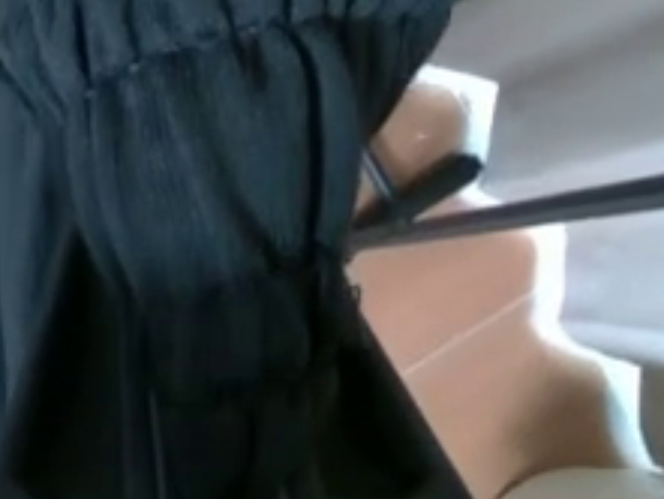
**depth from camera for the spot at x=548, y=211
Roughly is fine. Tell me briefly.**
The z-distance from the camera to the spot at x=548, y=211 is 75 cm.

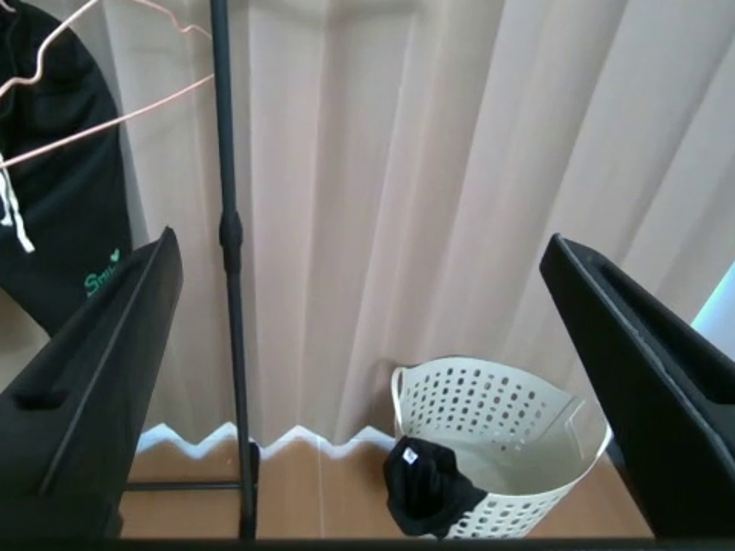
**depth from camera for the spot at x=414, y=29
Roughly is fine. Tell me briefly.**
The z-distance from the camera to the spot at x=414, y=29 is 71 cm.

